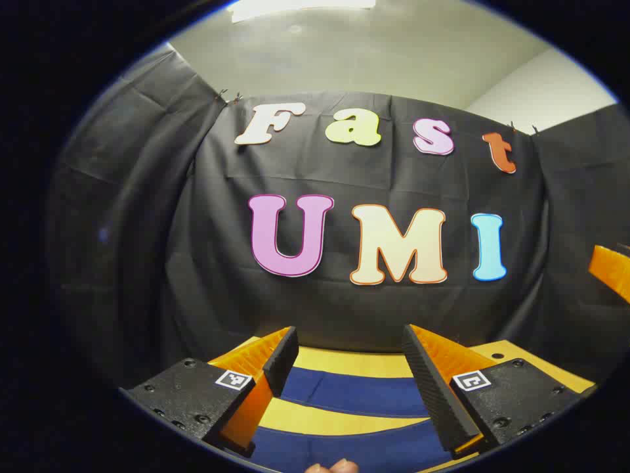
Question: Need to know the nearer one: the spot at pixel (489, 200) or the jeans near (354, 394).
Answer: the jeans near (354, 394)

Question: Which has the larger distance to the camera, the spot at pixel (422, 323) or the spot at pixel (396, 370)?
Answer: the spot at pixel (422, 323)

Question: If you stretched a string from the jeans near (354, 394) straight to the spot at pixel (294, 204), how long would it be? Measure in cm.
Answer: 64.8 centimetres

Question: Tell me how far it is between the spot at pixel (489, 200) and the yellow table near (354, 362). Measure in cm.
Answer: 83.4 centimetres

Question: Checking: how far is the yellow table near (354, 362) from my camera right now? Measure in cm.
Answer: 57.2 centimetres

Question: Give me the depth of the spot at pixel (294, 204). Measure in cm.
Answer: 68.1 centimetres

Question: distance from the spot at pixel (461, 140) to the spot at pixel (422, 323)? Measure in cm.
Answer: 82.8 centimetres

